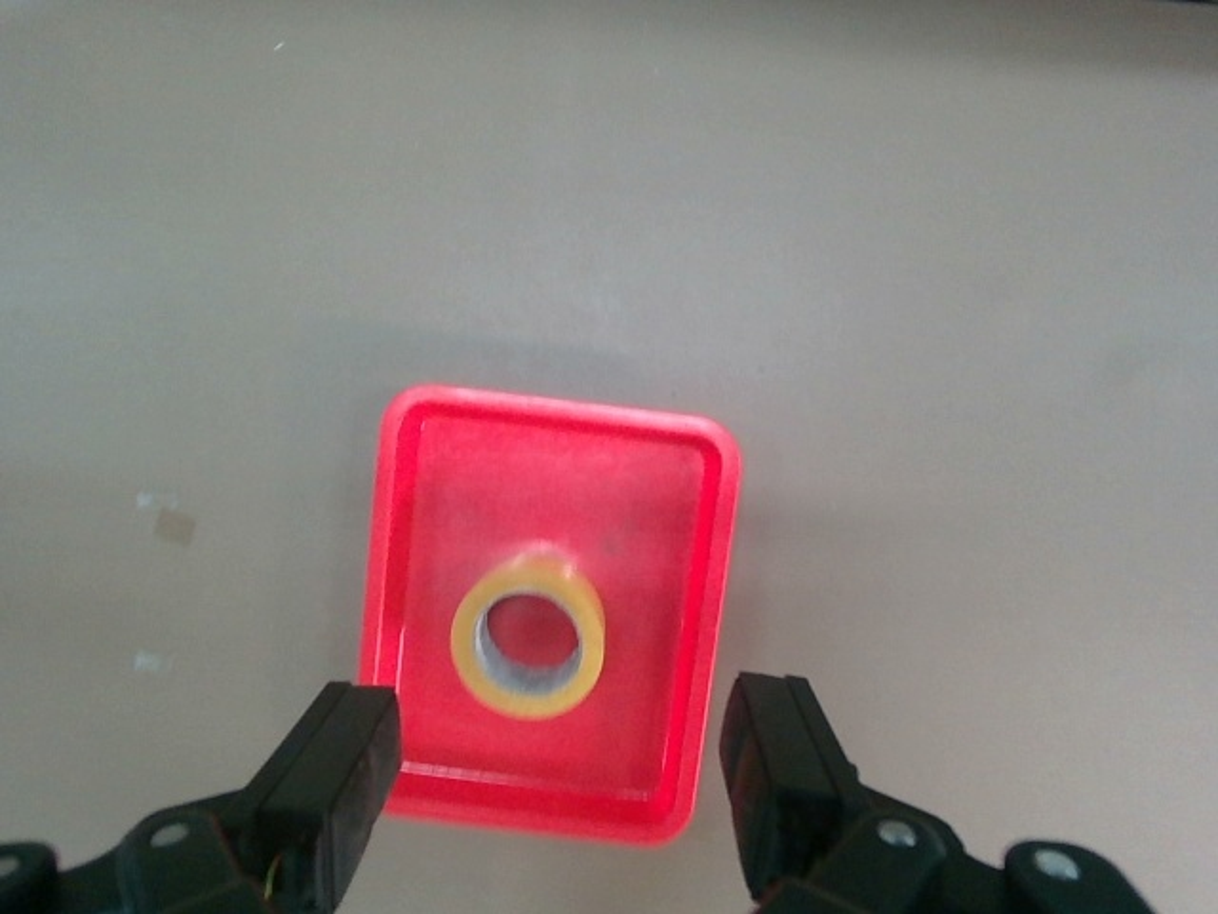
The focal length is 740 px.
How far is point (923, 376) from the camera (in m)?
0.555
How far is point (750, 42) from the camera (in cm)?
53.3
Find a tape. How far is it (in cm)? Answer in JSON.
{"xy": [518, 690], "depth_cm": 54.6}
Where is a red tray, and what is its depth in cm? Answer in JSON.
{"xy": [488, 476], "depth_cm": 56.7}
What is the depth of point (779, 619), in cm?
57.6
